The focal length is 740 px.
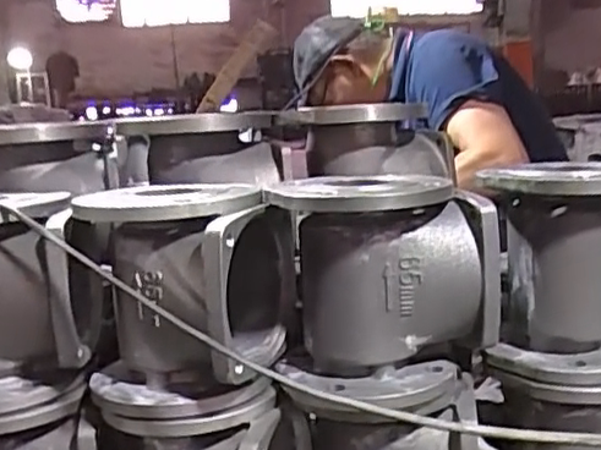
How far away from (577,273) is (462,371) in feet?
0.500

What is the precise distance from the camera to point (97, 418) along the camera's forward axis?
0.710 metres

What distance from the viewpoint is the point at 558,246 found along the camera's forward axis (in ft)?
2.206

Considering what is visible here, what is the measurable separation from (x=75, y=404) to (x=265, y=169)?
31.6 centimetres

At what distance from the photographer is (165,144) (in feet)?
2.730

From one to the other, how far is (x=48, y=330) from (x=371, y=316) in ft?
1.017

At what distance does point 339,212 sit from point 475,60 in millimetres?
762

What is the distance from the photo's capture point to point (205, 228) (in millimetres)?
639

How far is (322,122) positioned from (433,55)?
56.8 cm

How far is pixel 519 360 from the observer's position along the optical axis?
0.714 metres

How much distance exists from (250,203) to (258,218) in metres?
0.021

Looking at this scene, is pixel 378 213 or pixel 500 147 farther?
pixel 500 147

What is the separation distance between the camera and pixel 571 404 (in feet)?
2.217

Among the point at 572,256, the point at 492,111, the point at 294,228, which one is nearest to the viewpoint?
the point at 572,256

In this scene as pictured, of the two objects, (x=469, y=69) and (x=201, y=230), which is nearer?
(x=201, y=230)

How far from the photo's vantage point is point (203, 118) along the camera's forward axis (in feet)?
2.684

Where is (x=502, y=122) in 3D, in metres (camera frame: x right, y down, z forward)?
(0.327, -0.165, 1.178)

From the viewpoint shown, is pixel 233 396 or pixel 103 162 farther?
pixel 103 162

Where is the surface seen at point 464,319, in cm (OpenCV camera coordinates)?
(15.4, 8.9, 68.4)

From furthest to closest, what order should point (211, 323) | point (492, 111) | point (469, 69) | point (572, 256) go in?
point (469, 69), point (492, 111), point (572, 256), point (211, 323)

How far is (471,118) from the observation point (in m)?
1.198

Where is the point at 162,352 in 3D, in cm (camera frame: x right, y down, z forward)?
(-12.9, 11.9, 69.0)

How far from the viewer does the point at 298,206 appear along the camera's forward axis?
0.633m
